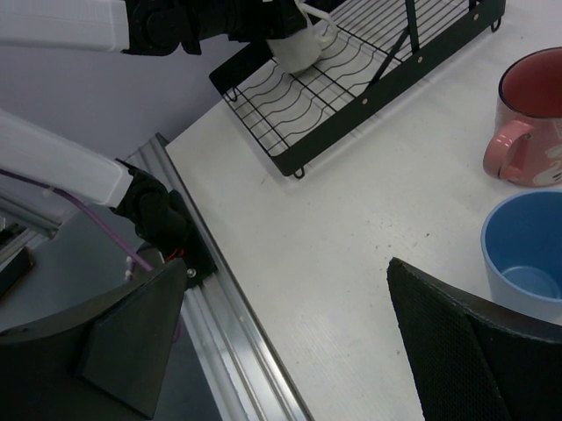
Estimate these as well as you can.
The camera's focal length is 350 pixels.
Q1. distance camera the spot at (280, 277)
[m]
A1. approx. 0.458 m

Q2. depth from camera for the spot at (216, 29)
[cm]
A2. approx. 42.8 cm

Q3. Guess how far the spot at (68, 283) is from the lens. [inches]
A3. approx. 25.0 in

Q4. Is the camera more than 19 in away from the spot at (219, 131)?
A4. yes

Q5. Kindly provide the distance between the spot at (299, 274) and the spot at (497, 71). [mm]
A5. approx. 385 mm

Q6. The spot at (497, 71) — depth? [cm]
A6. approx. 46.7 cm

